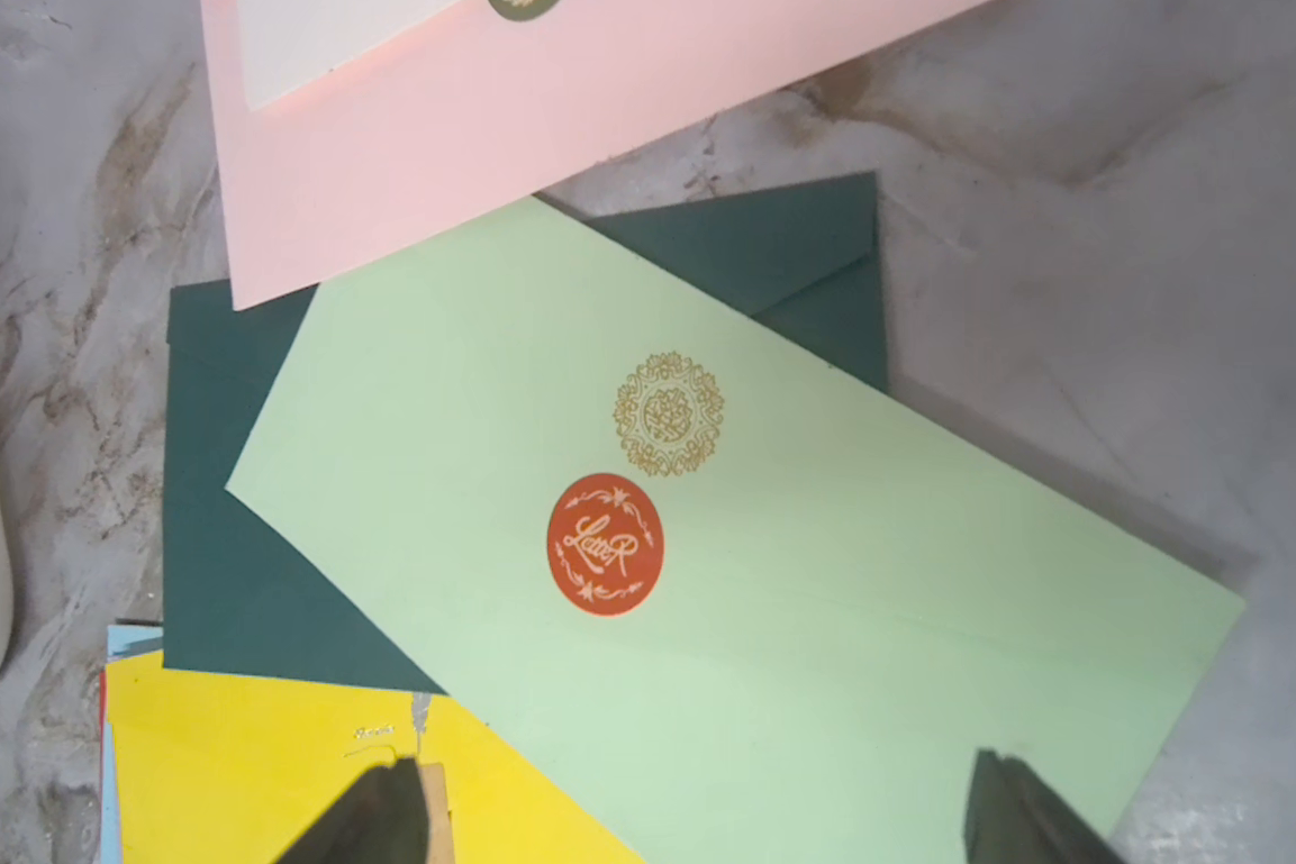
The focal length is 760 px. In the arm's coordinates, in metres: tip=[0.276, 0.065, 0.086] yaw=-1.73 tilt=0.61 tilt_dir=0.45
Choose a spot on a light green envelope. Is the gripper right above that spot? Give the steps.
Light green envelope: at (742, 633)
Going straight down, the gripper lands at: (830, 629)
Offset right in the picture ≈ -0.020 m
Offset up in the picture ≈ -0.003 m
Picture right, in the arm's axes = (cos(yaw), sin(yaw)) = (cos(-1.73), sin(-1.73)) = (-0.159, -0.987)
Picture up, in the arm's axes = (-sin(yaw), cos(yaw)) = (0.987, -0.159)
Move = offset right · picture right + offset up · picture up = -0.020 · (-0.159, -0.987) + (-0.003) · (0.987, -0.159) = (0.000, 0.020) m
Target = tip + move = (0.276, 0.065) + (0.000, 0.020) = (0.276, 0.085) m
Length of the move = √(0.000² + 0.020²) = 0.02000 m
Lined up (within 0.02 m)? 0.02000 ≥ 0.02, so no
